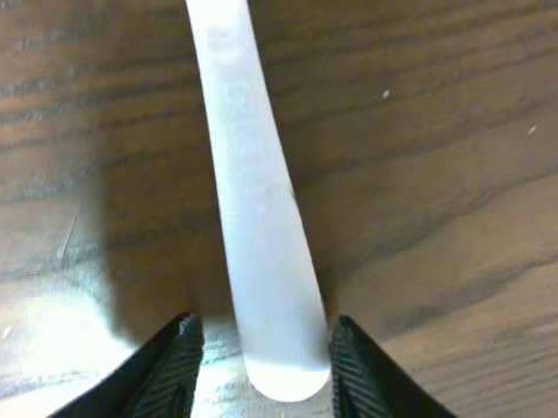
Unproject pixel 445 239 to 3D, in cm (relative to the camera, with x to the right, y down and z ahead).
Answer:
(4.4, 0.8, 10.2)

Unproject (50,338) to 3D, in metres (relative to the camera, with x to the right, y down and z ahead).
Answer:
(-0.057, 0.032, 0.091)

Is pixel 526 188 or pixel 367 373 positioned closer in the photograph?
pixel 367 373

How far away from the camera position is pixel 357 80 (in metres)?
0.09

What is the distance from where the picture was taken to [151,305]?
0.305 ft

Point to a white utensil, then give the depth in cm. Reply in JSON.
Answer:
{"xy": [248, 174], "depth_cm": 8.7}

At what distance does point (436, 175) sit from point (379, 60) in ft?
0.10

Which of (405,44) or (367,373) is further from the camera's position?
(405,44)

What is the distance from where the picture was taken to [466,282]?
0.11 m

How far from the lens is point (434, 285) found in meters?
0.10

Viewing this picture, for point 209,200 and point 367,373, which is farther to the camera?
point 209,200

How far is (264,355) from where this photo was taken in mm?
99

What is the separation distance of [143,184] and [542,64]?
0.10m

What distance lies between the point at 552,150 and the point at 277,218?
0.245 ft

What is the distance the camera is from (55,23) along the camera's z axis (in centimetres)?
7.4

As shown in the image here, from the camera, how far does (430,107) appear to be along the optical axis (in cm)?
9.2

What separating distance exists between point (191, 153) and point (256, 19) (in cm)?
3.3

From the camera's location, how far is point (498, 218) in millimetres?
103
